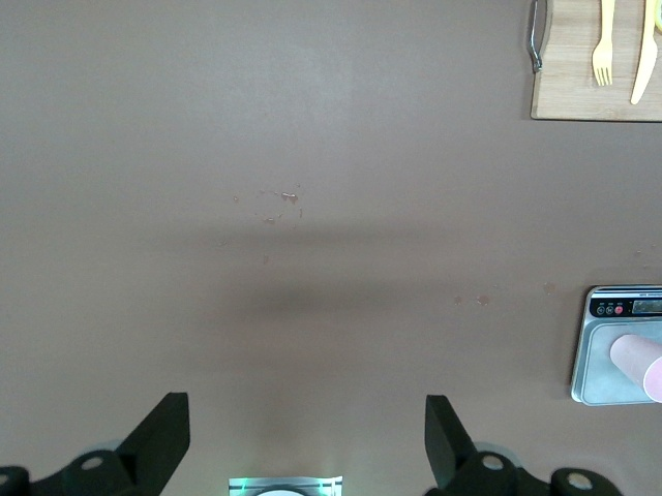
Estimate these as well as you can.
Input: Looking at this photo, what's the depth of the surface at [269, 59]?
A) 51.6 cm
B) 19.6 cm
C) 31.8 cm
Output: A
Input: Report the depth value at the surface at [310, 246].
A) 28.3 cm
B) 19.7 cm
C) 58.3 cm
D) 40.6 cm
Output: C
Input: Tell me the distance between the surface at [24, 131] and the cup located at [640, 362].
A) 88.8 cm
B) 141.1 cm
Output: A
Input: For this image, determine the depth of the cup located at [640, 362].
A) 55.2 cm
B) 33.1 cm
Output: A
Input: How far away from the viewer does the surface at [544, 160] sit?
A) 33.8 cm
B) 57.3 cm
Output: B
Input: Estimate depth: the surface at [598, 151].
A) 27.8 cm
B) 57.4 cm
Output: B
Input: How far into the scene is the surface at [183, 330], counting from the camera?
A) 60.5 cm
B) 13.3 cm
C) 28.4 cm
Output: A
Input: What is the true 3D distance from the surface at [544, 160] to the surface at [183, 330]?
A) 28.3 cm
B) 58.7 cm
C) 40.7 cm
Output: B
